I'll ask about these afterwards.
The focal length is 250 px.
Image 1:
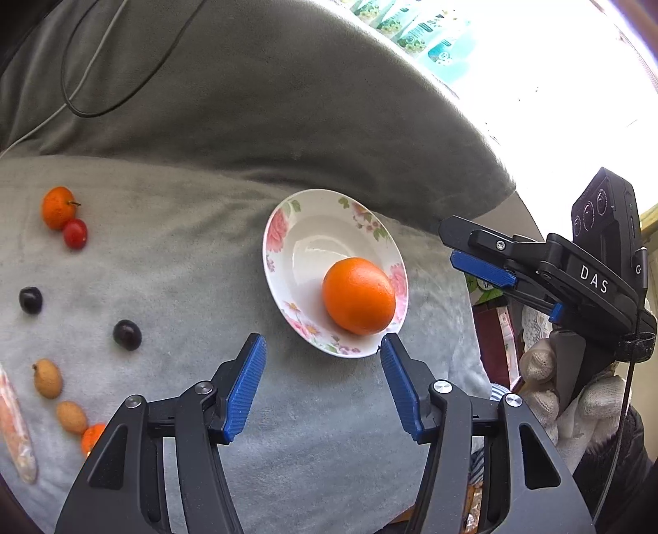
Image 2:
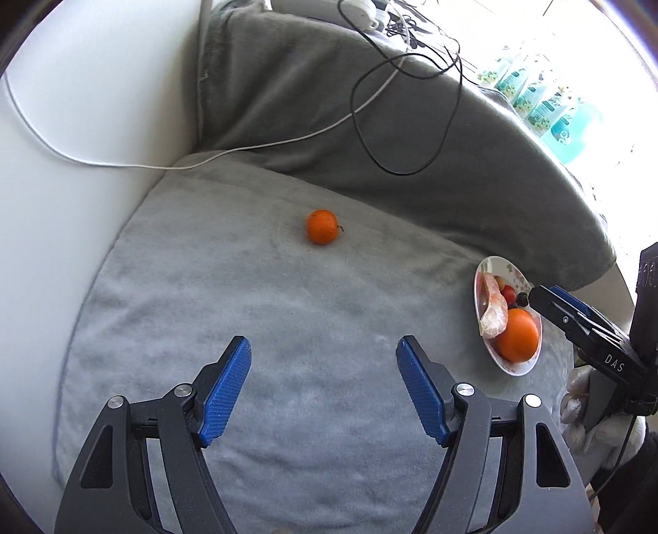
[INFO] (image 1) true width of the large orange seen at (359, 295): 2.9 in
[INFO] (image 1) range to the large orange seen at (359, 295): 8.0 in
